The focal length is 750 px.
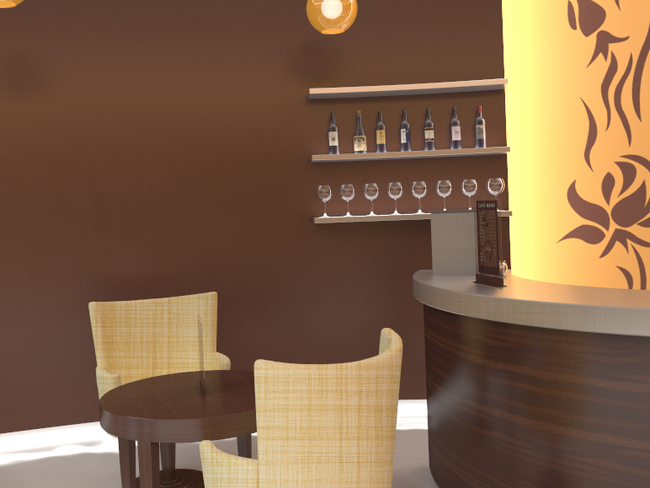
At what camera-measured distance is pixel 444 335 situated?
3.53 meters

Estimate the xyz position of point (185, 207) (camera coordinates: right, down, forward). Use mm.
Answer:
(-961, -250, 5115)

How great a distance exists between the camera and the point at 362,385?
2.46 meters

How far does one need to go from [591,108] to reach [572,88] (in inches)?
8.2

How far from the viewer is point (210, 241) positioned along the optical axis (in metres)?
5.16

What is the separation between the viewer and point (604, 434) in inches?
111

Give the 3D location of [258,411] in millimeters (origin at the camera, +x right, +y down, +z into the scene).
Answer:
(-214, 533, 2391)

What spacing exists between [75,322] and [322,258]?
173cm

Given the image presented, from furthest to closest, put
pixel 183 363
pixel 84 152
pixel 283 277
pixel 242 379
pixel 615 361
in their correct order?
pixel 283 277 > pixel 84 152 > pixel 183 363 > pixel 242 379 > pixel 615 361

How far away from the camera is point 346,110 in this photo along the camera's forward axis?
523 cm

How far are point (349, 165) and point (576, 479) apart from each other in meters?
2.87

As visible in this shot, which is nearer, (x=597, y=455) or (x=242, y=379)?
(x=597, y=455)

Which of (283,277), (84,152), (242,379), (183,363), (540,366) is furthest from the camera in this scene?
(283,277)

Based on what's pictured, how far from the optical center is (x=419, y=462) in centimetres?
436

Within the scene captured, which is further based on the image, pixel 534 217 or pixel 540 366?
pixel 534 217

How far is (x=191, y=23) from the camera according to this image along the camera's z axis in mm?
5065

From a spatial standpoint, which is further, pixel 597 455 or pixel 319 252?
pixel 319 252

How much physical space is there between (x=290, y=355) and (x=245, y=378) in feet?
5.56

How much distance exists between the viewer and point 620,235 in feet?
18.7

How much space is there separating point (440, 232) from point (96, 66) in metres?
2.59

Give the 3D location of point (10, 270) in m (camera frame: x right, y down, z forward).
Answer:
(-2.04, 0.17, 4.79)

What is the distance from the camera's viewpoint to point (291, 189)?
523 cm

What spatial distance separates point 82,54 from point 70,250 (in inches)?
51.6
